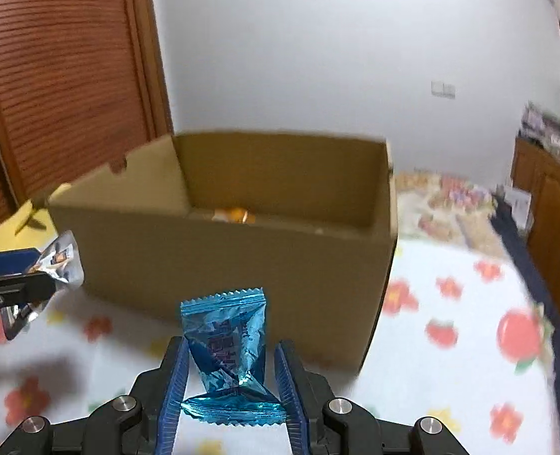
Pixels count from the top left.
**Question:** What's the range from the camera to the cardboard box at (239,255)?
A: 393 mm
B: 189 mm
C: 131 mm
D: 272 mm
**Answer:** B

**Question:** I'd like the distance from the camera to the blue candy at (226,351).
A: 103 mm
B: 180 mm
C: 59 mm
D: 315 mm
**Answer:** A

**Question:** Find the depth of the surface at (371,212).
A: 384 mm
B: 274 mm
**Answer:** A

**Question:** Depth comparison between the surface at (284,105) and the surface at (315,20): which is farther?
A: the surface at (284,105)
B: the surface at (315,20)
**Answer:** A

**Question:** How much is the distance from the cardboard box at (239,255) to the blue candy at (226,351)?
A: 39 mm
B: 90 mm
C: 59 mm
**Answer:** B

